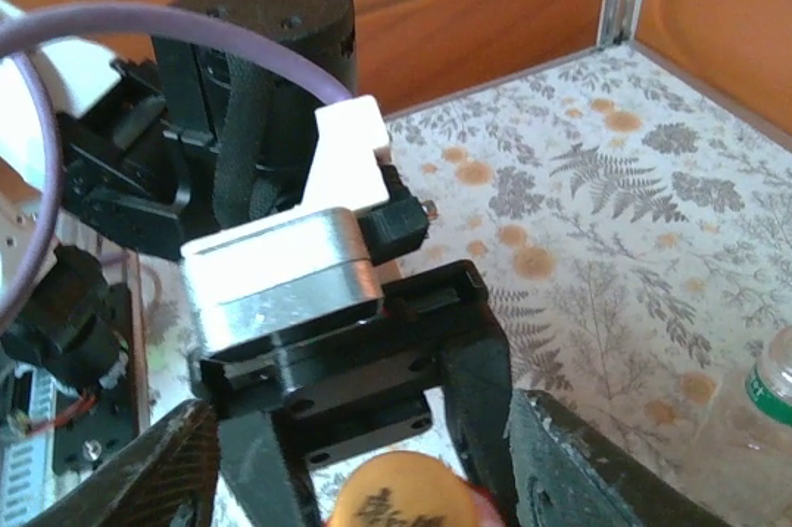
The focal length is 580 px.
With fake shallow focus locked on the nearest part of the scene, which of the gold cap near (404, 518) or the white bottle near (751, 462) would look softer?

The white bottle.

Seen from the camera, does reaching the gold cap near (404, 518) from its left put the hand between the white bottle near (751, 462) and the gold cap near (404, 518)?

No.

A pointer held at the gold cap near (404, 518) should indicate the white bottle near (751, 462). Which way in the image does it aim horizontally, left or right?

Right.

